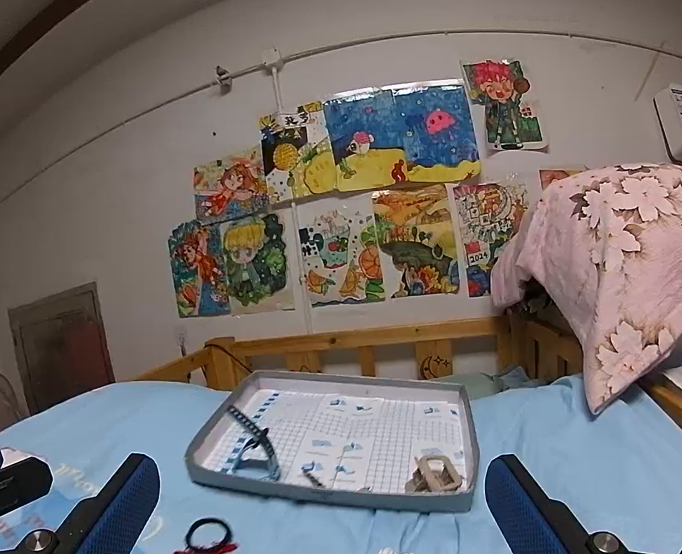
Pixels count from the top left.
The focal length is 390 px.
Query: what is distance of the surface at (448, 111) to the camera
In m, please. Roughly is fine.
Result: 1.22m
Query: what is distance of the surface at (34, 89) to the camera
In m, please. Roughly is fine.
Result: 1.52m
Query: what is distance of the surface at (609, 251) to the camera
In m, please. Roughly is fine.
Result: 0.46m
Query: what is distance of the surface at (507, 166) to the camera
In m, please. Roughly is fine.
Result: 1.19m
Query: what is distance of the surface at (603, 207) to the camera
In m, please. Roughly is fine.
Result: 0.51m
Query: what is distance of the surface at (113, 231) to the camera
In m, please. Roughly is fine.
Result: 1.51m
